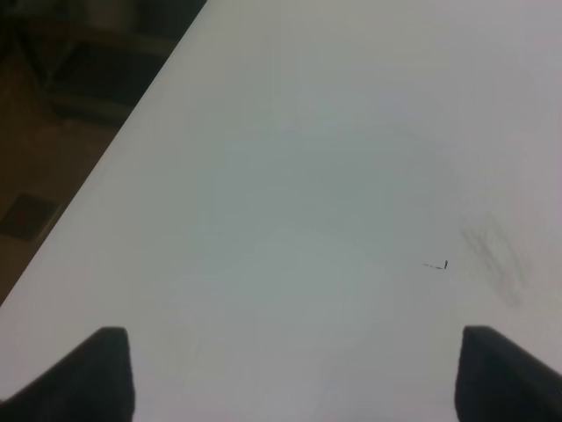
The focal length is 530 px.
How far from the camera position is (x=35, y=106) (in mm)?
1592

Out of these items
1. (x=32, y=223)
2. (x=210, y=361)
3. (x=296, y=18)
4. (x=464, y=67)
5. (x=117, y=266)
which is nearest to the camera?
(x=210, y=361)

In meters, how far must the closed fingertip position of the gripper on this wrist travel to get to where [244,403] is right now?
0.27

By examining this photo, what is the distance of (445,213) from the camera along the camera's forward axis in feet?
1.46

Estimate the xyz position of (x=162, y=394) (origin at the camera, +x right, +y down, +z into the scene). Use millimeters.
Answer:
(-87, 127, 378)

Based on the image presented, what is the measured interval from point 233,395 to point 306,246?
0.13 metres

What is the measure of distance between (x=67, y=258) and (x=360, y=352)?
0.814 feet

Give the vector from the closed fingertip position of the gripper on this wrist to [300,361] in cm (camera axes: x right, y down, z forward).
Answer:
(0.8, 7.6, 26.2)

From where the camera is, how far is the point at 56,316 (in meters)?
0.41

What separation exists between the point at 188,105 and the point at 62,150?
1.10 metres

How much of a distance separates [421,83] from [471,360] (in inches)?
17.73

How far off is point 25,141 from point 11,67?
32.7 centimetres

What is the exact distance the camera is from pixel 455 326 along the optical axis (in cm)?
39.3

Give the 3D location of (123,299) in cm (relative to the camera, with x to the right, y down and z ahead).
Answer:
(-12.7, 6.7, 42.0)

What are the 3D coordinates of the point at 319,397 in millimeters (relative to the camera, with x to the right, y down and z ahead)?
(24, 127, 372)

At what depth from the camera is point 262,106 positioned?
52.5cm

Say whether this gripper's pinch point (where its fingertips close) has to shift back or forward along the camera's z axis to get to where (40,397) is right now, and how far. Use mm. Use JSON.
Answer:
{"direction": "back", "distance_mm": 35}

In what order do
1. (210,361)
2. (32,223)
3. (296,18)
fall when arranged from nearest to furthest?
(210,361) < (296,18) < (32,223)

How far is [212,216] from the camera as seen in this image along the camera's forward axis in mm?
458

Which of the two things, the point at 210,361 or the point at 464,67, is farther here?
the point at 464,67

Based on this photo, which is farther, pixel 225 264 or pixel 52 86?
pixel 52 86

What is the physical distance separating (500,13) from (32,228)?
3.957 ft

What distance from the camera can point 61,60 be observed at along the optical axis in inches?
66.75

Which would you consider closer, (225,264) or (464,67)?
(225,264)

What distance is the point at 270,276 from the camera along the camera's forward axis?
424mm

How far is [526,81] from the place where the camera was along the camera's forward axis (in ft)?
1.70

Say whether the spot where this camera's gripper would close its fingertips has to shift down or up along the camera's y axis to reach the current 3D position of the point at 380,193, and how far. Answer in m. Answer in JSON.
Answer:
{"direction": "up", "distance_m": 0.048}
